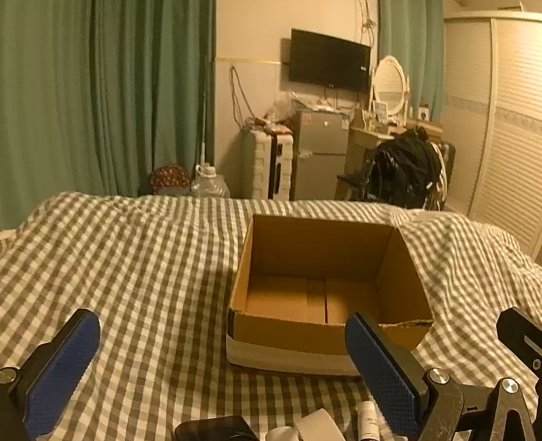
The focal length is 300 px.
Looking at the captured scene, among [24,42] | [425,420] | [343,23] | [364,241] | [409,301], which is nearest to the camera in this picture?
[425,420]

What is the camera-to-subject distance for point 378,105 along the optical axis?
2330mm

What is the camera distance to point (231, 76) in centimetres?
207.7

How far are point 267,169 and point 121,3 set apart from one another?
1720 mm

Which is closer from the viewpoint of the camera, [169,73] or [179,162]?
[169,73]

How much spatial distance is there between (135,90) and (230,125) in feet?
2.602

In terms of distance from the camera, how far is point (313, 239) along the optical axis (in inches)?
17.08

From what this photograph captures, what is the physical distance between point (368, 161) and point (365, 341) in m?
1.574

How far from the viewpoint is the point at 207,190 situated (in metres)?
1.706

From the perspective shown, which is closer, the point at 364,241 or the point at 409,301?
the point at 409,301

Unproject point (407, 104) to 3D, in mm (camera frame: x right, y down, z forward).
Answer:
(1319, -1067, 2456)

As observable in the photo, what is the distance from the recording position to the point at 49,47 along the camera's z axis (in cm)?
96.5

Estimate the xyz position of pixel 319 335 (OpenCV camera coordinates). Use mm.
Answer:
(49, 108, 270)

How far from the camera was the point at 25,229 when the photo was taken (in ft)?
0.947

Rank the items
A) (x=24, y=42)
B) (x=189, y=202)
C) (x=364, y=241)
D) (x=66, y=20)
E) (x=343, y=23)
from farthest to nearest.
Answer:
(x=343, y=23) > (x=66, y=20) > (x=24, y=42) > (x=189, y=202) > (x=364, y=241)

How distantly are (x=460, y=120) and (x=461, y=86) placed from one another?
34.0 centimetres

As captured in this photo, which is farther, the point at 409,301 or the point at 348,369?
the point at 409,301

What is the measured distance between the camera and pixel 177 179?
7.247 ft

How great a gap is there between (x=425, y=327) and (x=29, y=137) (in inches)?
55.06

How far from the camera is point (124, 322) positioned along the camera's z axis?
1.047ft

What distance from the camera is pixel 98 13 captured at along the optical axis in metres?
1.522

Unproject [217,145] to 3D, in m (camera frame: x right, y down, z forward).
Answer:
(-0.406, -0.592, 2.269)

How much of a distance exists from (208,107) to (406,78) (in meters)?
1.828
